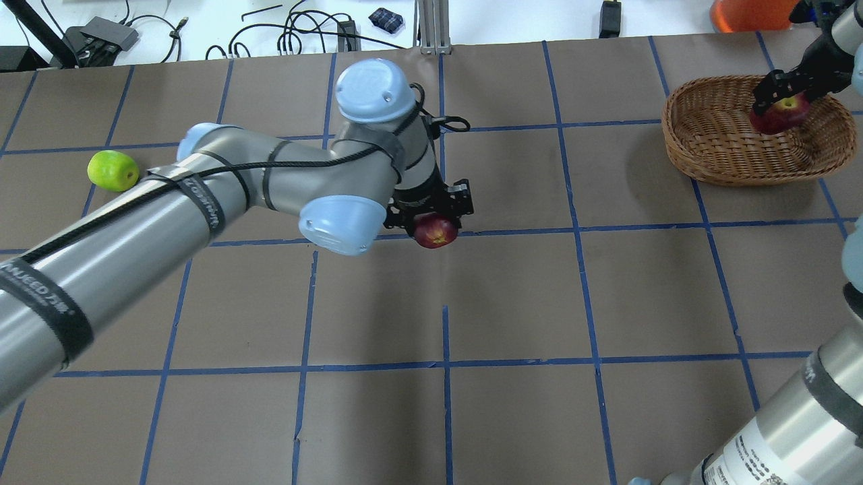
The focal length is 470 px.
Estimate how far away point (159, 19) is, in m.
1.291
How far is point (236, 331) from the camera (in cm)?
83.0
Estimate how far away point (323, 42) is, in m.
1.192
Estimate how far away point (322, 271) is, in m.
0.867
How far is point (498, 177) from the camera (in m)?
0.932
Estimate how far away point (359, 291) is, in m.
0.848
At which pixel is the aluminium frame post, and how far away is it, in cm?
(431, 27), 99.9 cm
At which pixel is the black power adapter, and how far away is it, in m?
(610, 13), 1.166 m
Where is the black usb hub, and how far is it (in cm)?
(100, 43), 122.7 cm
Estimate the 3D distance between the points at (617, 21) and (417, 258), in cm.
79.8
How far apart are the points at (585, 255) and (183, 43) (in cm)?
115.0
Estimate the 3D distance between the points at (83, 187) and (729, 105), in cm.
133.4
